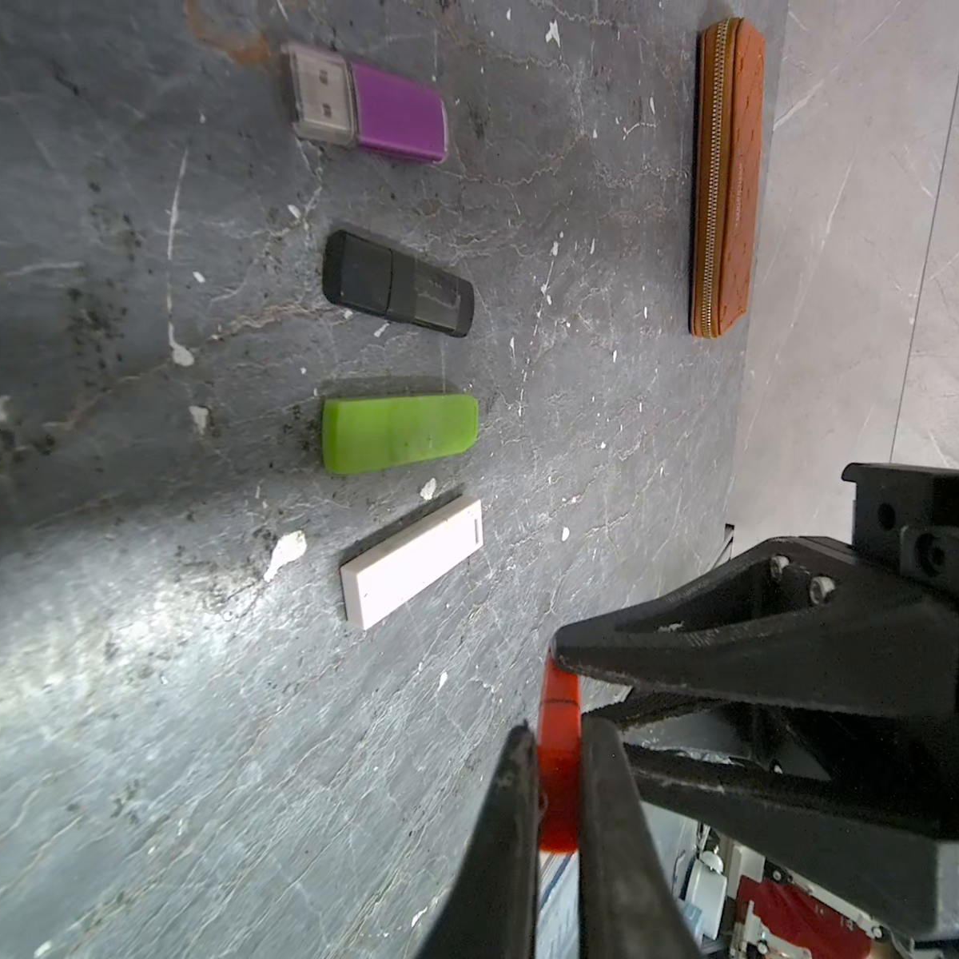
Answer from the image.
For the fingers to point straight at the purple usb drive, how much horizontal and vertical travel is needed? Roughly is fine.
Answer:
Left 5 cm and up 10 cm.
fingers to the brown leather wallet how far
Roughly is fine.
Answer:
39 cm.
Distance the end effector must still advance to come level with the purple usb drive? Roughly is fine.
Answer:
9 cm.
